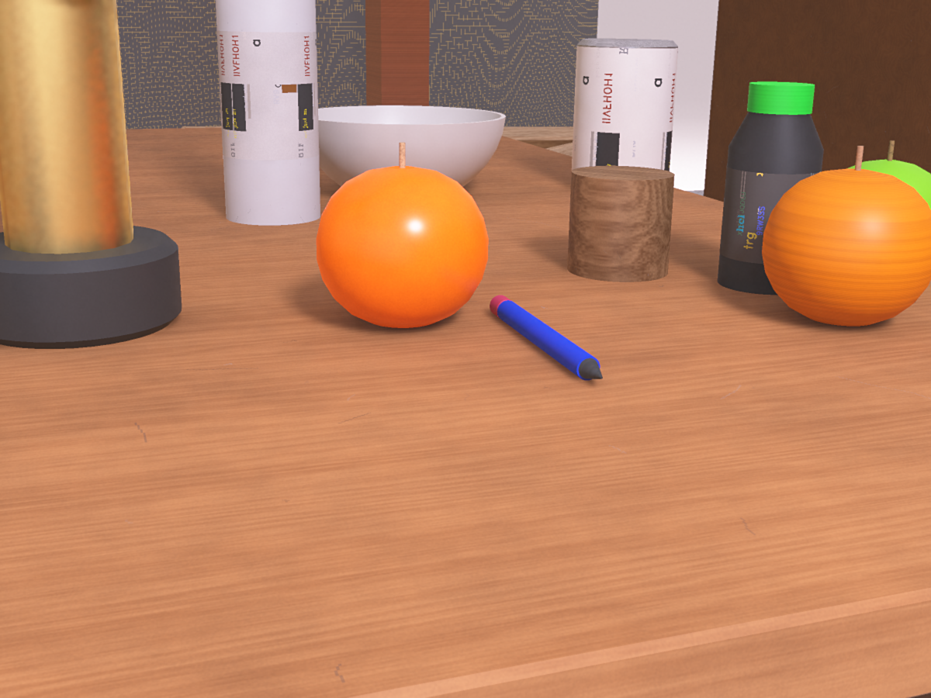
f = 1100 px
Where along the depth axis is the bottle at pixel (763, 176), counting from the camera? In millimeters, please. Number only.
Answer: 518
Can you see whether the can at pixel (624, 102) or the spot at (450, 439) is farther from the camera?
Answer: can at pixel (624, 102)
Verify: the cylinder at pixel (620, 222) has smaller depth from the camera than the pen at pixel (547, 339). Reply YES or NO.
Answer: NO
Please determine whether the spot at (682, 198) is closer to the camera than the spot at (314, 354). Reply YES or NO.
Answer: NO
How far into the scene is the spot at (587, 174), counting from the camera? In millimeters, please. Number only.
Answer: 556
